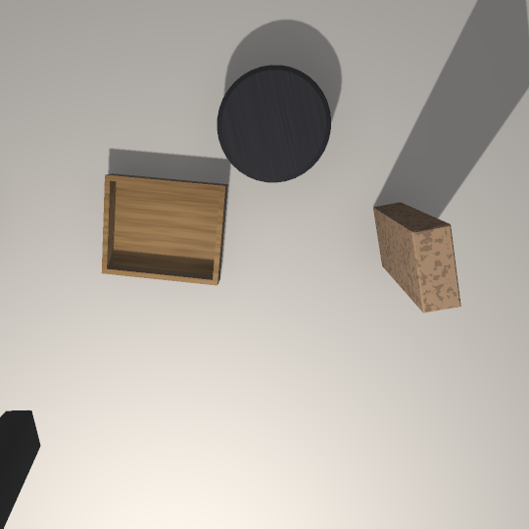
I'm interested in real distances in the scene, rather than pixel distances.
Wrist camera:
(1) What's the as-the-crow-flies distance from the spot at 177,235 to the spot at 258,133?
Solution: approximately 11.1 cm
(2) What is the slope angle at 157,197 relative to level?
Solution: approximately 0 degrees
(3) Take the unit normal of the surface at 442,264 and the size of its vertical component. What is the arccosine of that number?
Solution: approximately 0 degrees
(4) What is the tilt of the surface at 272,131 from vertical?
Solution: approximately 90 degrees
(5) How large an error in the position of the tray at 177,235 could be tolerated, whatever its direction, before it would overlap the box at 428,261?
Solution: approximately 11.9 cm
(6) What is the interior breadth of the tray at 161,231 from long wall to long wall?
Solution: approximately 7.3 cm
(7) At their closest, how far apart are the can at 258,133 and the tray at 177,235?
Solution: approximately 1.6 cm
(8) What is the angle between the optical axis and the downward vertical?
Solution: approximately 12 degrees
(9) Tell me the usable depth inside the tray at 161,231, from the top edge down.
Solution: approximately 1.7 cm
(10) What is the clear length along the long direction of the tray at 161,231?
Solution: approximately 8.8 cm
